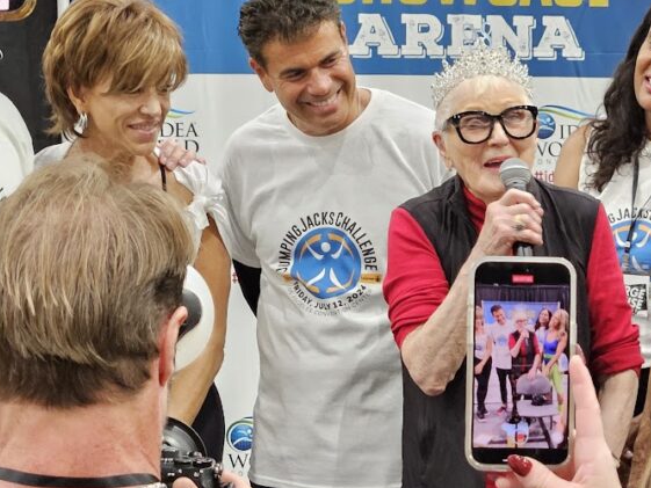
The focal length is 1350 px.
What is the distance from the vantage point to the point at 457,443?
2381 millimetres

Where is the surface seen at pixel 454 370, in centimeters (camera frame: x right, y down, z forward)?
(22, 22, 233)

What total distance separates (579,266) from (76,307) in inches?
52.7

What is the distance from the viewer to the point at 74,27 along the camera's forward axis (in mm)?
2719

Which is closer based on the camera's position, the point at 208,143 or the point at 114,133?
the point at 114,133

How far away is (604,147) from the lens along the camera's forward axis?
10.3 ft

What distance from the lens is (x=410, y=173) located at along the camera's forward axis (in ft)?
9.76

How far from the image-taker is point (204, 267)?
3012mm

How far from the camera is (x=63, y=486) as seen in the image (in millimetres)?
1209

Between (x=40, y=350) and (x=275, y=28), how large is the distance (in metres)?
1.79

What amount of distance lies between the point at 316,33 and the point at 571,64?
59.8 inches

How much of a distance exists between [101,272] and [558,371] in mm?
1114

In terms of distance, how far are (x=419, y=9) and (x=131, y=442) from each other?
3.12 m

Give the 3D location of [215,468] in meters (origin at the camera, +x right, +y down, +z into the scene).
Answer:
(-0.12, 0.25, 1.52)

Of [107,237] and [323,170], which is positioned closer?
[107,237]

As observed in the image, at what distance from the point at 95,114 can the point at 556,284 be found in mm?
1034

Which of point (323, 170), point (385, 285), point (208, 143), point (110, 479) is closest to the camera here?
point (110, 479)

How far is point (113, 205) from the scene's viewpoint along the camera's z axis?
1294 millimetres

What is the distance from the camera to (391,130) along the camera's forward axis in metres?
2.99

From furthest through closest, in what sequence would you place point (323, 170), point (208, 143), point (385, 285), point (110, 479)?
point (208, 143) → point (323, 170) → point (385, 285) → point (110, 479)

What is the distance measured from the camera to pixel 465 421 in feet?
7.56

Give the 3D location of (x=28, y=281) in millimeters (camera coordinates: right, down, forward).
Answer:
(-272, 34, 1253)

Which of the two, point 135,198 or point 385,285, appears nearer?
point 135,198
